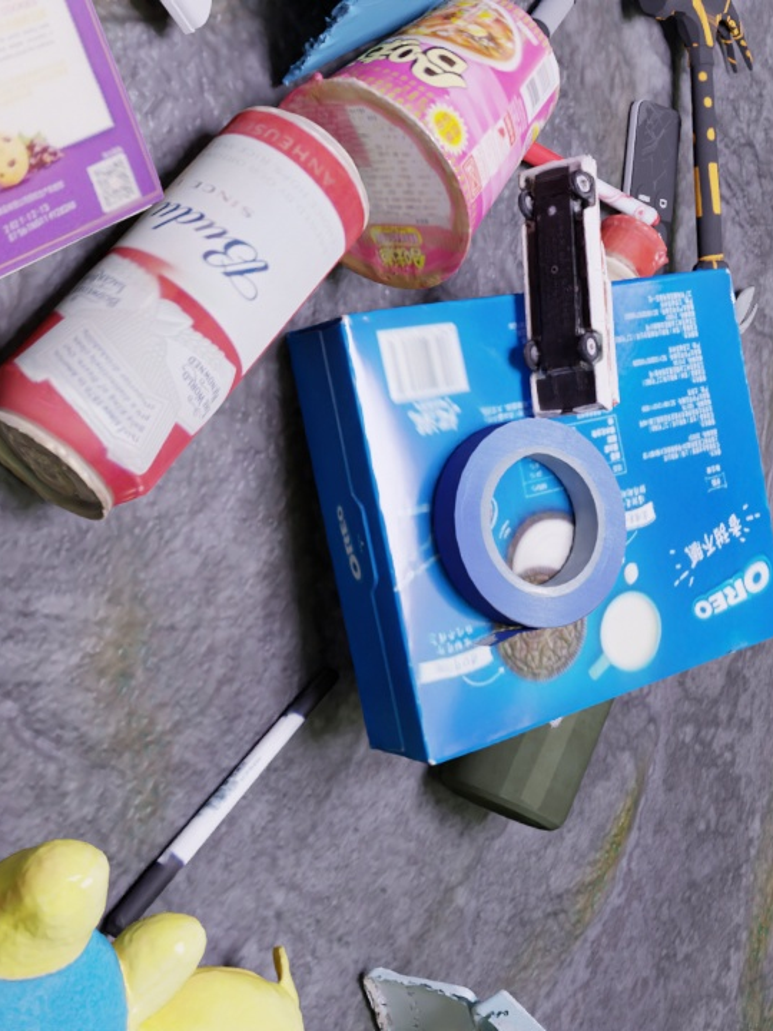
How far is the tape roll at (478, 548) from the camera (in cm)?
57.7
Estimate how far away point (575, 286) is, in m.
0.568
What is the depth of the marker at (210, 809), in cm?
58.5
